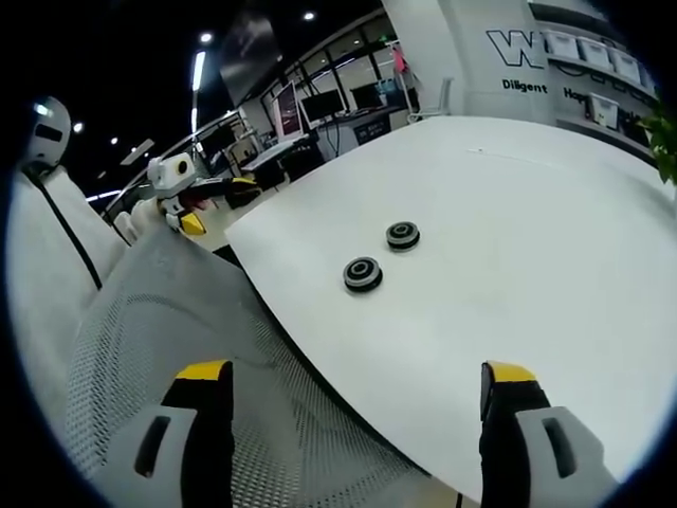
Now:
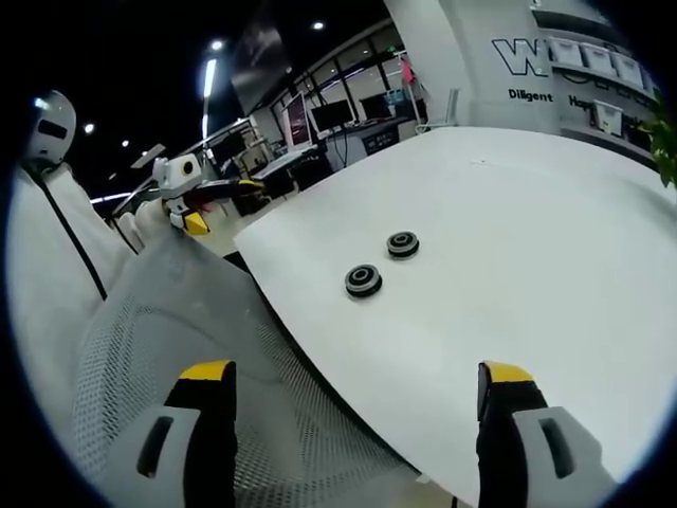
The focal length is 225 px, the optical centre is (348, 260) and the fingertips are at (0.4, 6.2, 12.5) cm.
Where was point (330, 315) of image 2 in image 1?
[328, 311]
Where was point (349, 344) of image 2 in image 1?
[350, 342]
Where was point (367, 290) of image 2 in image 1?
[367, 285]
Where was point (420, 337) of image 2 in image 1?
[424, 333]
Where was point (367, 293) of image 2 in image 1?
[367, 288]
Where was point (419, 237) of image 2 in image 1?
[419, 228]
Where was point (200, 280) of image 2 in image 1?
[194, 276]
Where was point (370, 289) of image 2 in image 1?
[370, 283]
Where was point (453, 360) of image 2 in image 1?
[453, 356]
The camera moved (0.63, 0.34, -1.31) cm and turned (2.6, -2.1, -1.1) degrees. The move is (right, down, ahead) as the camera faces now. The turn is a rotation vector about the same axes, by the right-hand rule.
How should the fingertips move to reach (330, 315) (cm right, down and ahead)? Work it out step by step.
Match in image 1: (328, 311)
Lens distortion: small
Without the rotation = (328, 311) rotated by (-2.6, 2.1, 1.1) degrees = (335, 321)
Disparity in y = 321 − 315 = 6 px, too small to triangulate
Estimated depth ≈ 25.5 cm
Right of the camera ≈ -2.1 cm
Down from the camera ≈ 6.4 cm
Offset = (right, down, depth) − fingertips = (-2.1, 6.4, 25.5) − (0.4, 6.2, 12.5) = (-2.5, 0.2, 13.0) cm
Would closing now pinch that exact spot? no
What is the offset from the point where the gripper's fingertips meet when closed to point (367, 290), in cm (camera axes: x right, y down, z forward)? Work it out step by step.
Match in image 1: (367, 285)
Lens distortion: small
Without the rotation = (367, 285) rotated by (-2.6, 2.1, 1.1) degrees = (375, 296)
Disparity in x = 375 − 367 = 8 px, too small to triangulate
Estimated depth ≈ 25.2 cm
Right of the camera = (x − centre x) × depth ÷ focal length = (367 − 348) × 25.2 ÷ 225 = 2.1 cm
Down from the camera = (y − centre y) × depth ÷ focal length = (290 − 260) × 25.2 ÷ 225 = 3.4 cm
Offset = (right, down, depth) − fingertips = (2.1, 3.4, 25.2) − (0.4, 6.2, 12.5) = (1.7, -2.8, 12.7) cm
Would closing now pinch that exact spot? no
